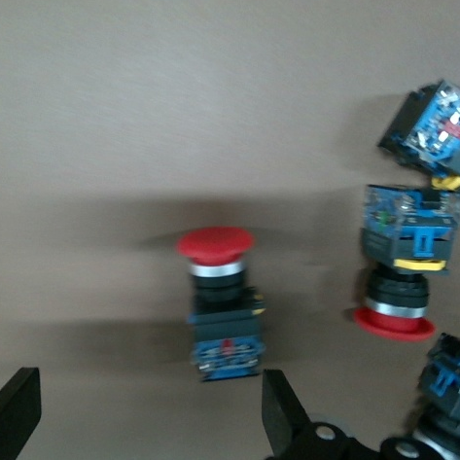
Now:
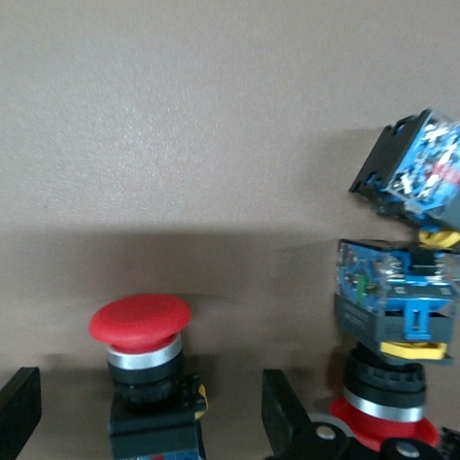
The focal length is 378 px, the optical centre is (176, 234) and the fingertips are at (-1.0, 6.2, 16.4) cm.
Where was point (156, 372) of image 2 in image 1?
[228, 279]
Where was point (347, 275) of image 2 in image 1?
[372, 213]
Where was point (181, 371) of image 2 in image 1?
[243, 283]
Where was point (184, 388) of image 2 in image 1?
[245, 294]
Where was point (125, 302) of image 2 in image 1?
[200, 232]
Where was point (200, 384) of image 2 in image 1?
[257, 293]
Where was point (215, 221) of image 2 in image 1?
[269, 171]
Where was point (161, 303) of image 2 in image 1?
[231, 231]
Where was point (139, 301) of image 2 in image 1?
[213, 230]
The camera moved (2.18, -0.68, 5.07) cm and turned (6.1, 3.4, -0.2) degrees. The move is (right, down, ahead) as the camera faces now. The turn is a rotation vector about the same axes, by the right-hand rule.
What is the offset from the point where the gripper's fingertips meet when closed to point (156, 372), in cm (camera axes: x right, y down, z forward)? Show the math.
In image 1: (228, 279)
Lens distortion: small
Without the rotation = (228, 279) rotated by (-6.1, -3.4, 0.2) degrees = (206, 320)
Disparity in y = 320 - 372 = -52 px
Pixels from centre = 320 - 234 = 86 px
Depth = (focal length · move down - pixels from centre · move ahead) / disparity = (378 · (-0.68) - 86 · 5.07) / (-52) = (-257.04 - 436.02) / (-52) = -693.06 / (-52) = 13.3 cm
Right of the camera = (x - centre x) · depth / focal length = (156 - 176) · 13.3 / 378 = -0.7 cm
Down from the camera = (y - centre y) · depth / focal length = (372 - 234) · 13.3 / 378 = 4.9 cm
From the fingertips = (right, down, depth) - fingertips = (-0.7, 4.9, 13.3) - (-1.0, 6.2, 16.4) = (0.3, -1.3, -3.1) cm
Between the fingers? maybe
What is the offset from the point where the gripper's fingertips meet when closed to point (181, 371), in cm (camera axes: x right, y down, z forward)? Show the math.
In image 1: (243, 283)
Lens distortion: small
Without the rotation = (243, 283) rotated by (-6.1, -3.4, 0.2) degrees = (221, 324)
Disparity in y = 324 - 371 = -47 px
Pixels from centre = 324 - 234 = 90 px
Depth = (focal length · move down - pixels from centre · move ahead) / disparity = (378 · (-0.68) - 90 · 5.07) / (-47) = (-257.04 - 456.3) / (-47) = -713.34 / (-47) = 15.2 cm
Right of the camera = (x - centre x) · depth / focal length = (181 - 176) · 15.2 / 378 = 0.2 cm
Down from the camera = (y - centre y) · depth / focal length = (371 - 234) · 15.2 / 378 = 5.5 cm
From the fingertips = (right, down, depth) - fingertips = (0.2, 5.5, 15.2) - (-1.0, 6.2, 16.4) = (1.2, -0.7, -1.2) cm
Between the fingers? yes
